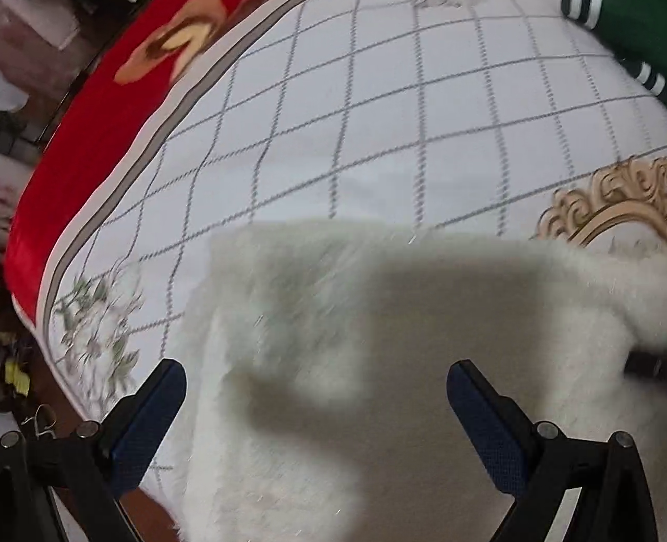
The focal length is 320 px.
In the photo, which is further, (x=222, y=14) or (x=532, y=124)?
(x=222, y=14)

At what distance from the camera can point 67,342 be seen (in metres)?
0.24

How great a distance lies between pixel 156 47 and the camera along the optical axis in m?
0.27

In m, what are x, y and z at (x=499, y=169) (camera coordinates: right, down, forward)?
(0.107, -0.064, 0.177)

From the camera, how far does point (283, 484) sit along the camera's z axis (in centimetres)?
17.0

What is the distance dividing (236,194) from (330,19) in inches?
7.70

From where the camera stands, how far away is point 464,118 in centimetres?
18.8

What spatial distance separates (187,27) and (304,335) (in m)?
0.37

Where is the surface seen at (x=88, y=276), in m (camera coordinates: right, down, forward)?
(-0.228, 0.005, 0.235)

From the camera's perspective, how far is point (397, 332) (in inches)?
6.92

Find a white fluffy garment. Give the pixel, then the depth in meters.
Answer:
(363,384), 0.174 meters

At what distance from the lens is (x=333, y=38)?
0.23m

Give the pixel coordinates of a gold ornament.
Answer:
(624, 206)

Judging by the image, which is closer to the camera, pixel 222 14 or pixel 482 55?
pixel 482 55

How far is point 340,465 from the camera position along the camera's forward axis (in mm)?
166

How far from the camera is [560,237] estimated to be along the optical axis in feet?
0.54

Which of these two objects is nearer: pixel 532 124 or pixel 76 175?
pixel 532 124

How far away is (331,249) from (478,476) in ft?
0.55
